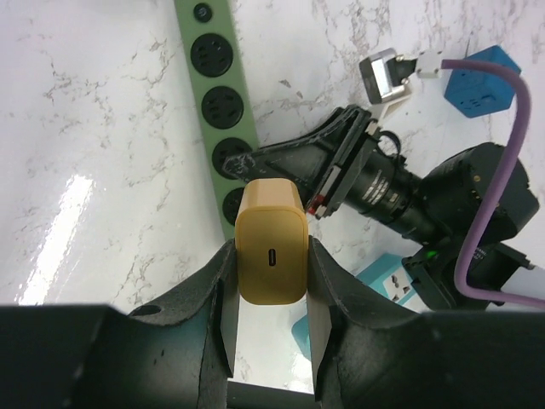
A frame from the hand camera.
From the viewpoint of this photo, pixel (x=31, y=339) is 1.3 inches away.
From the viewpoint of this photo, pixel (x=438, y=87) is 17.8 inches away.
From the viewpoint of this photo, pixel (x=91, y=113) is 11.1 inches away.
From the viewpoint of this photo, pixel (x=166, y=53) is 12.0 inches away.
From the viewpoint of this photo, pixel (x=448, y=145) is 18.1 inches away.
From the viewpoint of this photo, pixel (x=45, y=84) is 10.5 inches away.
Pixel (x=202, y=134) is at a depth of 12.6 inches.
